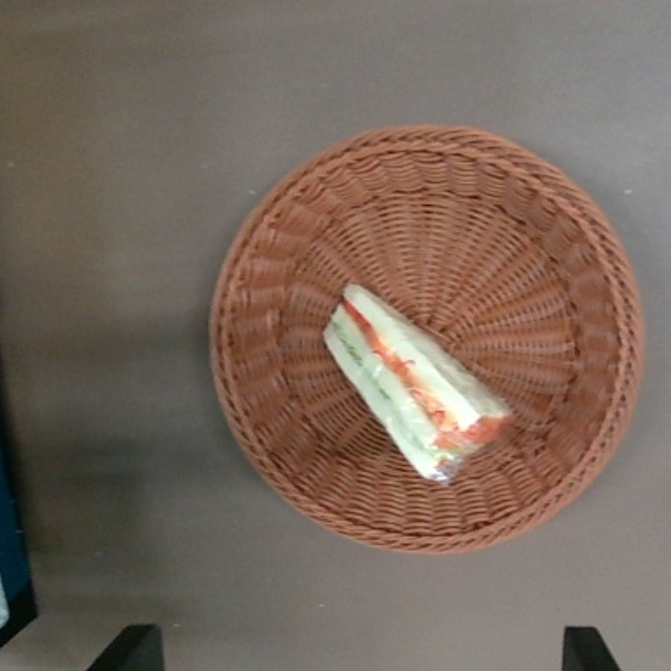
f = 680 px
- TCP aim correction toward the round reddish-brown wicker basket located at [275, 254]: left by 8.5 cm, up by 11.4 cm
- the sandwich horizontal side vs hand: right
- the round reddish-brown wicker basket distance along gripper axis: 32.9 cm
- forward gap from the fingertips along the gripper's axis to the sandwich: 26.5 cm
